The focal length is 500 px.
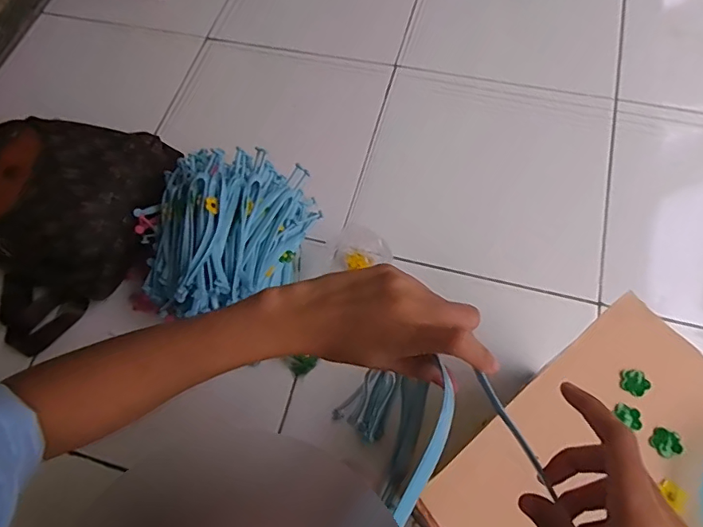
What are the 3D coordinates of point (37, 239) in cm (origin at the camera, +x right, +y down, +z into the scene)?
(-43.5, -3.3, 68.2)

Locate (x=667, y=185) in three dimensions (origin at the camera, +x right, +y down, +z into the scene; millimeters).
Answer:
(684, -168, 1102)

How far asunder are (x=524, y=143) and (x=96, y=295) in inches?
32.86

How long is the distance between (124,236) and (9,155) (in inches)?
7.64

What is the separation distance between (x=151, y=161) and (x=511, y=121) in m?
0.681

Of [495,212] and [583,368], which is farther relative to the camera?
[495,212]

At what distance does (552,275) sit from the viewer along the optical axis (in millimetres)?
1153

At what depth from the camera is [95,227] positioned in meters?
0.682

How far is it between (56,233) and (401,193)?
631mm

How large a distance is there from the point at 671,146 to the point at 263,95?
84.9cm

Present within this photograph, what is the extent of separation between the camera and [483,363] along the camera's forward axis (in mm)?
285

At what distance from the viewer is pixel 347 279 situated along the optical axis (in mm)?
333

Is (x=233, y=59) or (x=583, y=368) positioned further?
(x=233, y=59)

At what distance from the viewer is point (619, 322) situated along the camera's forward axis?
473 mm

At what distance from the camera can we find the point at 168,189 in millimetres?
715

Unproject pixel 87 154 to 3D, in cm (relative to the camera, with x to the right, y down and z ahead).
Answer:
(-36.9, -15.2, 69.0)

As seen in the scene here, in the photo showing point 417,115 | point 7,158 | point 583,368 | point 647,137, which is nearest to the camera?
point 583,368

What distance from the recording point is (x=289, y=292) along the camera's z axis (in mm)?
332

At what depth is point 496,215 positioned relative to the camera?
1090mm

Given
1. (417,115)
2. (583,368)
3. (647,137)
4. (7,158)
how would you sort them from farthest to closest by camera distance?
(647,137), (417,115), (7,158), (583,368)

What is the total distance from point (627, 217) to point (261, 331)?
3.596 ft

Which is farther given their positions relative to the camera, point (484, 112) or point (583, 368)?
point (484, 112)

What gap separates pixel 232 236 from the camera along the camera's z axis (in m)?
0.653
